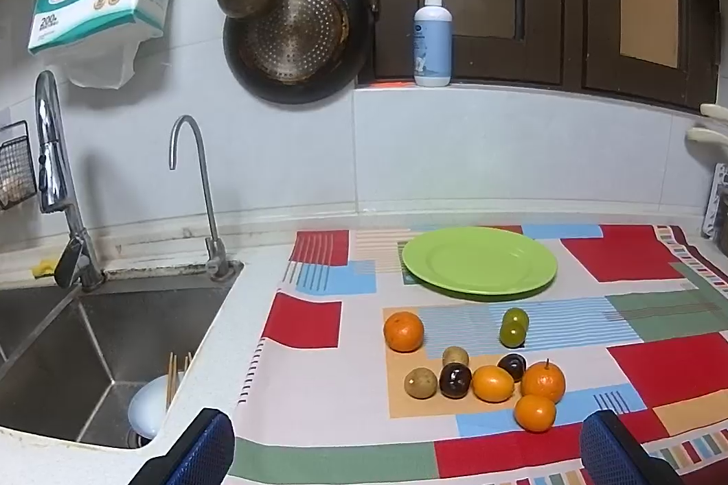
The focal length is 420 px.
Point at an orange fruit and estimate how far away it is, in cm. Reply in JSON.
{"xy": [402, 330], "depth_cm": 41.5}
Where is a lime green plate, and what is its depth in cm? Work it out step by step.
Position in the image: (459, 258)
Opposite edges: (403, 261), (555, 261)
Size in the image = 555 - 403 = 152 px
True size ≈ 21.8 cm
Distance from the camera = focal length · true size / size in the image = 420 · 21.8 / 152 = 60.2 cm
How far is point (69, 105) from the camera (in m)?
0.523
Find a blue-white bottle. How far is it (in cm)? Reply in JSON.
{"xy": [433, 27], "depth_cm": 55.1}
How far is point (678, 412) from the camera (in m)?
0.330
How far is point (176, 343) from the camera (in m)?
0.628
